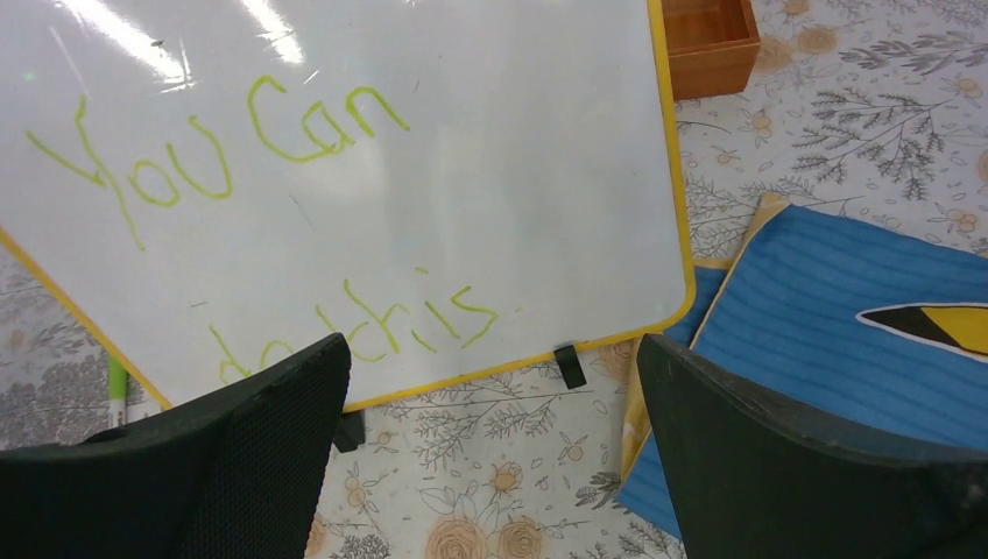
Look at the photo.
The separation between the fingertips and the marker at pixel (x=118, y=407) measures 40 centimetres.
In this image, the whiteboard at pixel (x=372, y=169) sits on the gripper's left.
